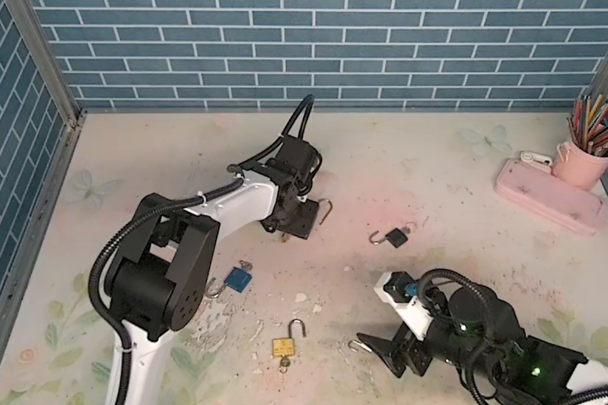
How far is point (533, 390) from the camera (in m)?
0.595
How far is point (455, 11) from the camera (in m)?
1.071
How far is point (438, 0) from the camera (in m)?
1.054
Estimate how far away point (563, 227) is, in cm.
103.9
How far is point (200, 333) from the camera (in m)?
0.907
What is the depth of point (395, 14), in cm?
107.9
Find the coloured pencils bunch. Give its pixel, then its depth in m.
(595, 124), 1.060 m
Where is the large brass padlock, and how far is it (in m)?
(281, 347), 0.886 m
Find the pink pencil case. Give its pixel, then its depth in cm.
(539, 190), 107.6 cm
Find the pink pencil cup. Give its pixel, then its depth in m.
(586, 171), 1.058 m
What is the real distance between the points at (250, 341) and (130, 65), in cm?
64.9
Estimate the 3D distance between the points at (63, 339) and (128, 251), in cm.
43.3
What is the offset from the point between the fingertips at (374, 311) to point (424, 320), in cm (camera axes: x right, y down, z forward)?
5.6, -1.4, -9.3
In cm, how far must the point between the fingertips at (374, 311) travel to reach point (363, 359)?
12.4
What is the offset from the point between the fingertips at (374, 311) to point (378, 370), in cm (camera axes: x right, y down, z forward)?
1.5, 11.2, 6.5
